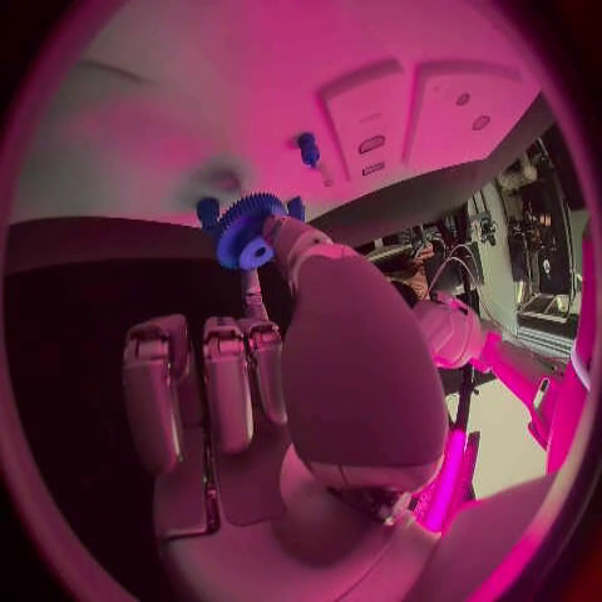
Does the camera see the spot at pixel 375,166 at a greater distance than the spot at pixel 177,191? Write 1 for yes and 0 for no.
Answer:
1
Does the camera see the spot at pixel 156,252 at a greater distance than the spot at pixel 266,171? Write 1 for yes and 0 for no.
Answer:
1
Does the camera see the spot at pixel 281,119 at a greater distance than the spot at pixel 403,186? Write 1 for yes and 0 for no.
Answer:
0
So how far is the spot at pixel 266,171 from the spot at pixel 403,186 in millimeters?
Answer:
205 millimeters
need distance the spot at pixel 156,252 to the spot at pixel 375,166
Measure in millimeters.
Answer:
286 millimeters
